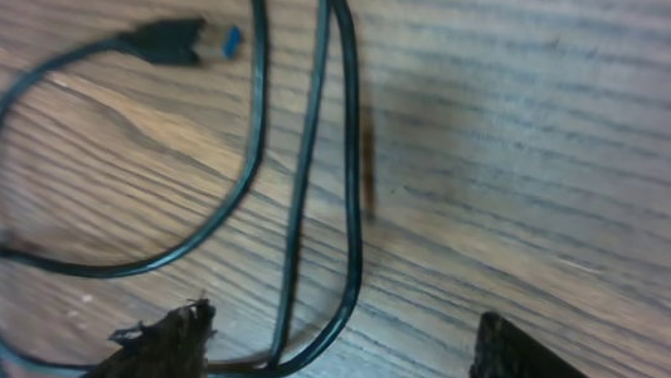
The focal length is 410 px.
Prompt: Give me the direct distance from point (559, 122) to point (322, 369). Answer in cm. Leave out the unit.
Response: 12

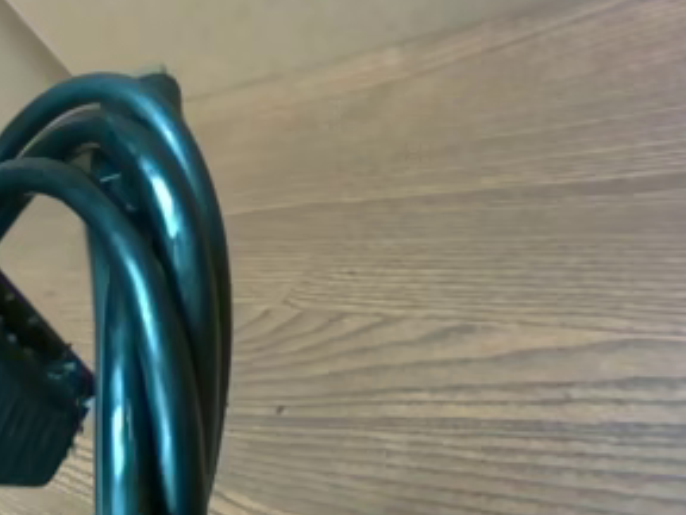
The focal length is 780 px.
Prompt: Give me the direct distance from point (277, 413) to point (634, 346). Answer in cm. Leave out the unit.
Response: 18

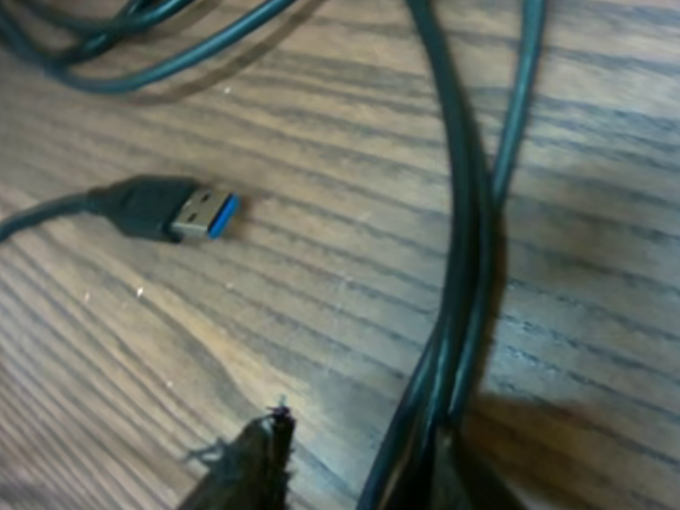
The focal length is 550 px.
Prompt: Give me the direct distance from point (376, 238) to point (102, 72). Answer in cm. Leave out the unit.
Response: 10

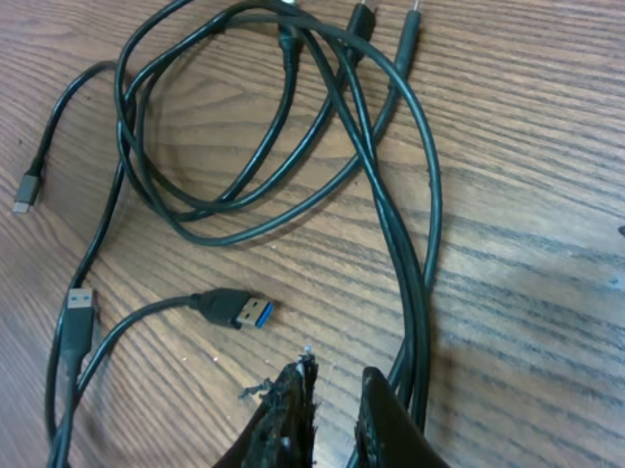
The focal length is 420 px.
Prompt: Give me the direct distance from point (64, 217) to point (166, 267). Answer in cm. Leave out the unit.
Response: 11

